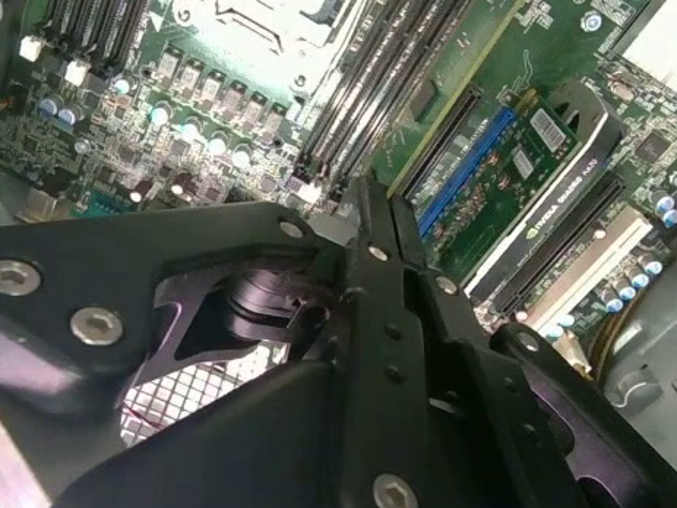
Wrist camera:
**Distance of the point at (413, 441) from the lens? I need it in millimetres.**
75 mm

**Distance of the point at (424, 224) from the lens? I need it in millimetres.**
283 mm

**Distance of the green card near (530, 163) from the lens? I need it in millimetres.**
216 mm

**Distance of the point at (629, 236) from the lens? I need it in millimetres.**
275 mm

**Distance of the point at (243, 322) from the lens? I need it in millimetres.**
114 mm

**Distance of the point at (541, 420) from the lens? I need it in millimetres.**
92 mm

